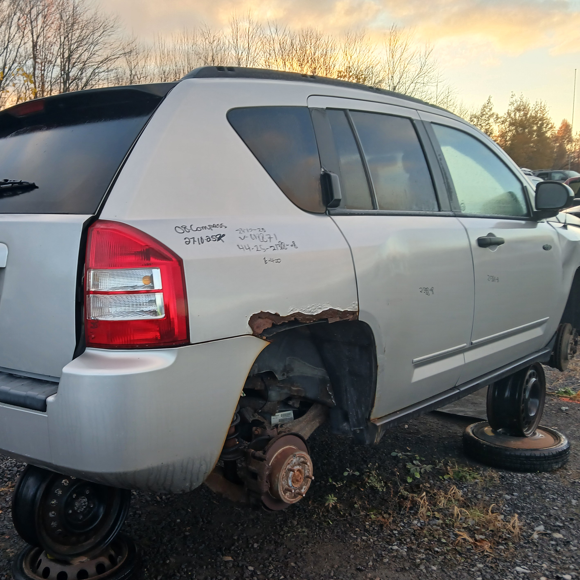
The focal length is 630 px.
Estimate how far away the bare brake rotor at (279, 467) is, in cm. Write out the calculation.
Opposite edges: (271, 440), (293, 503)
Actual size ≈ 23.1 cm
Apparent size = √((293 − 271)² + (503 − 440)²) = 67 px
Depth = focal length × actual size / apparent size = 630 × 23.1 / 67 = 217.2 cm
